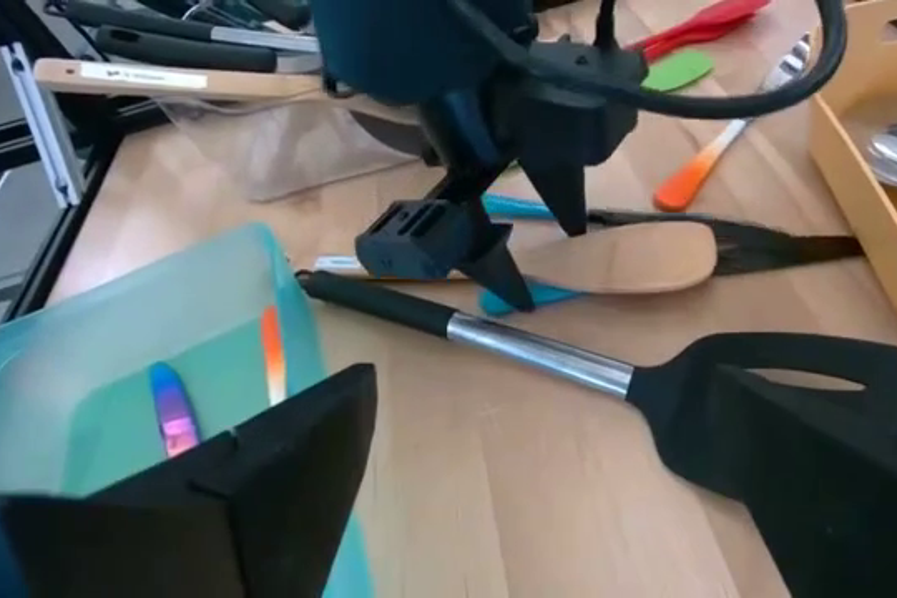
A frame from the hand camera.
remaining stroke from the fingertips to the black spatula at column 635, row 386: 14.3 centimetres.
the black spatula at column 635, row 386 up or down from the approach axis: Down.
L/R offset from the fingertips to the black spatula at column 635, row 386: 5.8 centimetres to the right.
